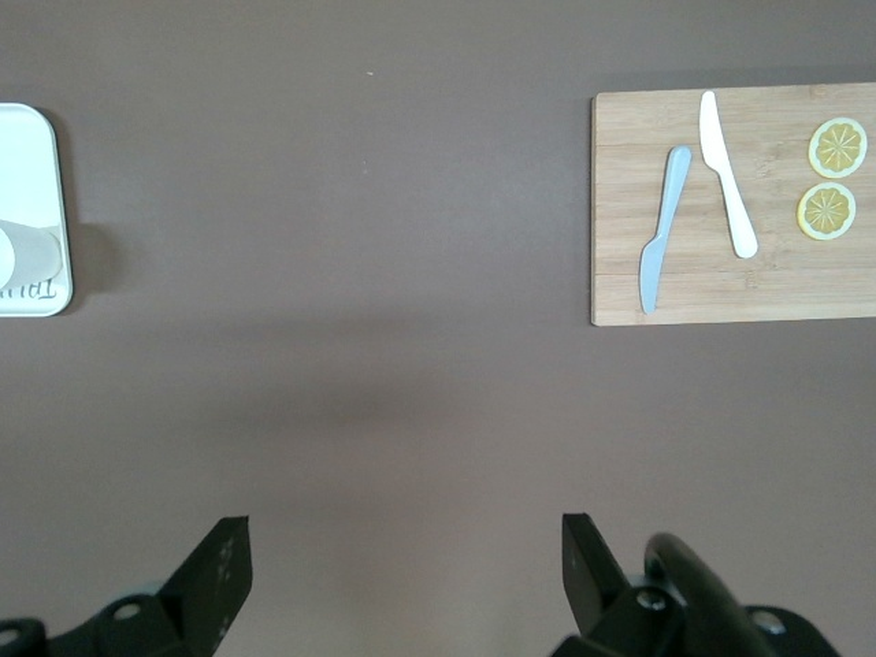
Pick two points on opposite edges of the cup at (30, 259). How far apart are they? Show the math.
Real span ≈ 5.7 cm
Edge pixels: (30, 226), (30, 282)
Apparent span = 282 − 226 = 56 px
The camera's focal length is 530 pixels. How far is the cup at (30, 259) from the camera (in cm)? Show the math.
Distance = focal length × real span / apparent span = 530 × 5.7 / 56 = 53.9 cm
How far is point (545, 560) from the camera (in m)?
0.623
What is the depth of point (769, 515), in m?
0.613
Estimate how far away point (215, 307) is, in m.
0.582
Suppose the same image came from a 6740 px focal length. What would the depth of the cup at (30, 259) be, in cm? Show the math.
Distance = focal length × real span / apparent span = 6740 × 5.7 / 56 = 686.0 cm
